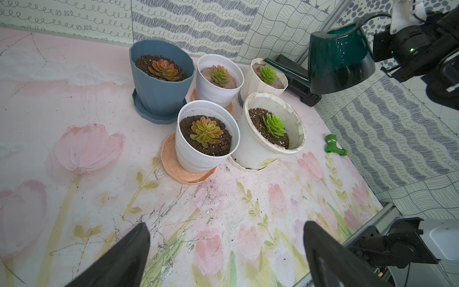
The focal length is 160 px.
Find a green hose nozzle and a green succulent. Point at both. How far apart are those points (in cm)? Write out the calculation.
Green hose nozzle: pixel (330, 139), depth ~ 65.3 cm
Green succulent: pixel (275, 126), depth ~ 39.0 cm
Offset across the image ~ 30.7 cm
Depth offset = 65.3 - 39.0 = 26.3 cm
Straight-line distance = sqrt(offset across the image**2 + depth offset**2) = sqrt(30.7**2 + 26.3**2) = 40.4 cm
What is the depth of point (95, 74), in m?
0.414
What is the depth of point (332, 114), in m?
0.793
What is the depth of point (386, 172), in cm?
64.0
